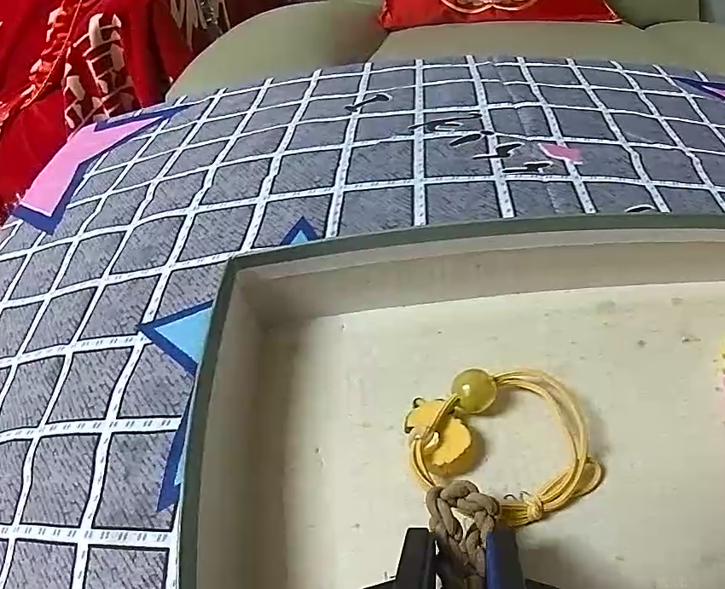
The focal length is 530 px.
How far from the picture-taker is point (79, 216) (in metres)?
0.299

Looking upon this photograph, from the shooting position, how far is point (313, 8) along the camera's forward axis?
2.577ft

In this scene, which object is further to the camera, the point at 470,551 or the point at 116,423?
the point at 116,423

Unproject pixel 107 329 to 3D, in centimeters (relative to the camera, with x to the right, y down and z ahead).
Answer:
(-11.5, 1.0, 21.7)

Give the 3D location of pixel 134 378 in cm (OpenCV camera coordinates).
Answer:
(-9.1, 2.9, 19.4)

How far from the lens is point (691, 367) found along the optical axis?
154mm

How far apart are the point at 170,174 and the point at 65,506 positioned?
0.687 ft

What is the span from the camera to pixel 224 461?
138 millimetres

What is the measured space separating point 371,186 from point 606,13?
2.631 ft

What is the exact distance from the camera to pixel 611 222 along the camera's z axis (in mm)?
171

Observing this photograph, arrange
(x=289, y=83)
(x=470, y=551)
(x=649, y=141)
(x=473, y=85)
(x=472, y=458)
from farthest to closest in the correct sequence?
(x=289, y=83), (x=473, y=85), (x=649, y=141), (x=472, y=458), (x=470, y=551)

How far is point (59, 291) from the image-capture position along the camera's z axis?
0.250m

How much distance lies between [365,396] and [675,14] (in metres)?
1.131

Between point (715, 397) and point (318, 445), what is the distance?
132mm

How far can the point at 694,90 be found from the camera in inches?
12.98

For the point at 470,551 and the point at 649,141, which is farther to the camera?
the point at 649,141

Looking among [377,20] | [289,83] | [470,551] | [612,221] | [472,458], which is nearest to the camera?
[470,551]

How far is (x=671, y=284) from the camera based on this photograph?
0.182m

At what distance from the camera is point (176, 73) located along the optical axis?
748 millimetres

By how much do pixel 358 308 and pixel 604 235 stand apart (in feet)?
0.300

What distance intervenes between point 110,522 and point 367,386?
100 millimetres

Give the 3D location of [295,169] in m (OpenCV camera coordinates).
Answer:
(-0.038, -0.069, 0.281)
